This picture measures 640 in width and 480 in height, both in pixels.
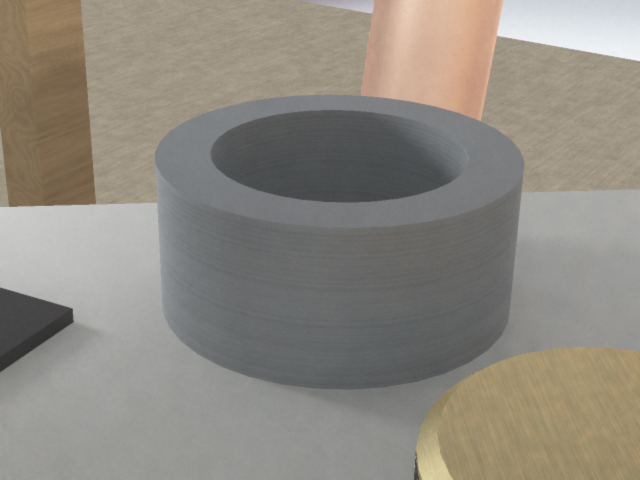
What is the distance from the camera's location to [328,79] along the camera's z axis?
4.581 metres

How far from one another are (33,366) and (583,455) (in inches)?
6.30

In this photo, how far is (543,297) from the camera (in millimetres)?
353

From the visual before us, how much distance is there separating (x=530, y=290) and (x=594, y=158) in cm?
357.7

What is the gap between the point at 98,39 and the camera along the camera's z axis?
507.3 centimetres

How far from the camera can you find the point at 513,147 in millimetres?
337

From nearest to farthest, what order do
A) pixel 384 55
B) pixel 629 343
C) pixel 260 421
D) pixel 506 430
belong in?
pixel 506 430 < pixel 260 421 < pixel 629 343 < pixel 384 55

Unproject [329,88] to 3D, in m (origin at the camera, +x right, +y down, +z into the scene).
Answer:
(0.038, -0.604, 4.472)

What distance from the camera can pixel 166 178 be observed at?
310mm

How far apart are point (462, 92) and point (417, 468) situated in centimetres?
46.1

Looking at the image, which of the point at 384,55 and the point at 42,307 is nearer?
the point at 42,307

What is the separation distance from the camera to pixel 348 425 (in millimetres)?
288

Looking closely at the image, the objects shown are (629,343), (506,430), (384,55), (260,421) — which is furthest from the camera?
(384,55)

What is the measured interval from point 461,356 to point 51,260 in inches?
5.62

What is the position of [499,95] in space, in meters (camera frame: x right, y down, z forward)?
(0.708, -0.570, 4.427)

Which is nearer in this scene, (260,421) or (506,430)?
(506,430)

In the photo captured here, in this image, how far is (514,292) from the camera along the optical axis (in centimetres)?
35.5

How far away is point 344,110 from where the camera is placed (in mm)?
365

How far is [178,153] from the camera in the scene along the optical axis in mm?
328

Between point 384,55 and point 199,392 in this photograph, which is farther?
point 384,55

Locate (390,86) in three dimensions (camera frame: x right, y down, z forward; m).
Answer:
(0.042, -0.091, 0.662)

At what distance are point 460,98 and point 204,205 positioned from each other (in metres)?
0.390

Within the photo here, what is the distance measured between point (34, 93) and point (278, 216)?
1308 millimetres
